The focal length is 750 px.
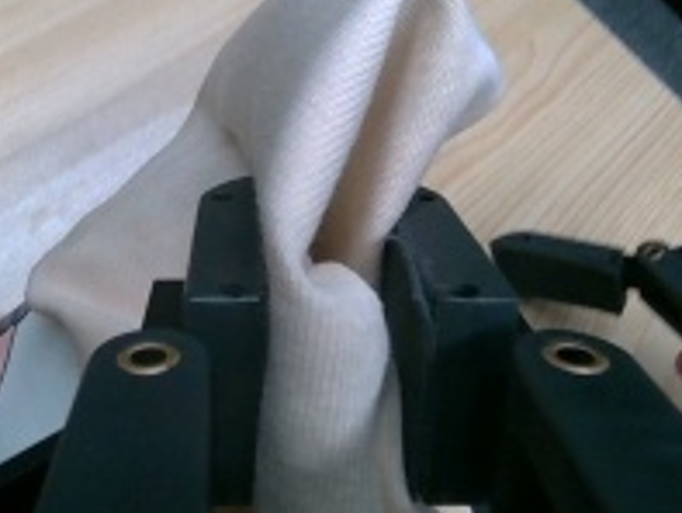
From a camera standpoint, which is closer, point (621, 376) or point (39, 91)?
point (621, 376)

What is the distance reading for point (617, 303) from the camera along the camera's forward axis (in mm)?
241

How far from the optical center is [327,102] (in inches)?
3.45

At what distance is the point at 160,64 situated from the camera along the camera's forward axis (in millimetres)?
250

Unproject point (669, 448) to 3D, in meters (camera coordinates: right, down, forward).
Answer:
(0.026, 0.015, 0.064)

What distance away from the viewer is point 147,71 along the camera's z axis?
247 millimetres

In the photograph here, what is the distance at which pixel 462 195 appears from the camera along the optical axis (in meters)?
0.278

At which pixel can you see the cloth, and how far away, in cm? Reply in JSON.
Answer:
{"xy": [341, 133], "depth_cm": 8.9}

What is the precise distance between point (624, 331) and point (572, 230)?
41mm

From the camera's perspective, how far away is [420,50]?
9.2 centimetres

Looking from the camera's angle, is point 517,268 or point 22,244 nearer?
point 22,244

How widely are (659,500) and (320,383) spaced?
3.5cm

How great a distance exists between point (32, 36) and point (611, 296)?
20.1 cm

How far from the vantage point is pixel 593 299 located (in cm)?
24.5

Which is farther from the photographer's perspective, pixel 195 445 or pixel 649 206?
pixel 649 206

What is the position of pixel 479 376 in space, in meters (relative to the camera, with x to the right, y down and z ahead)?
(0.014, 0.012, 0.082)

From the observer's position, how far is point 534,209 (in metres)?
0.287

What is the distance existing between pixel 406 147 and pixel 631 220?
0.758 ft
